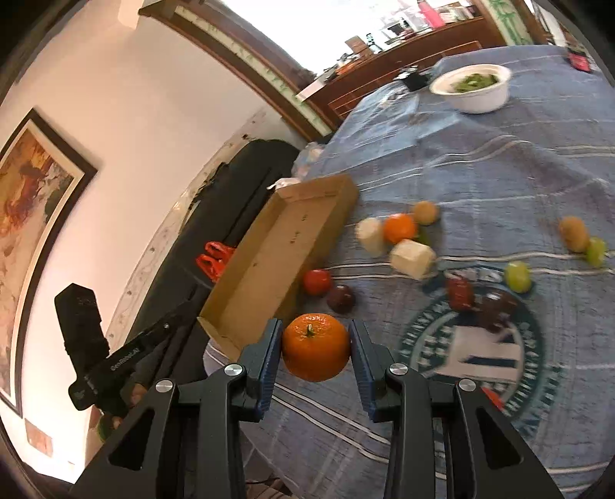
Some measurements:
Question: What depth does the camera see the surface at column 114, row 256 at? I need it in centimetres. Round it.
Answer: 100 centimetres

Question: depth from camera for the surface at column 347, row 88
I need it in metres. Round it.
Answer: 1.05 metres

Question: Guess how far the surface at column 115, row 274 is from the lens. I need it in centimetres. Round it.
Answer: 101 centimetres

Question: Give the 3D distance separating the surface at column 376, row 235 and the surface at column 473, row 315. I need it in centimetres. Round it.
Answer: 13 centimetres

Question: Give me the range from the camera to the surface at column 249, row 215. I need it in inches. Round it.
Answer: 49 inches

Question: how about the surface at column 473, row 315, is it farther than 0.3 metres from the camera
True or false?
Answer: False

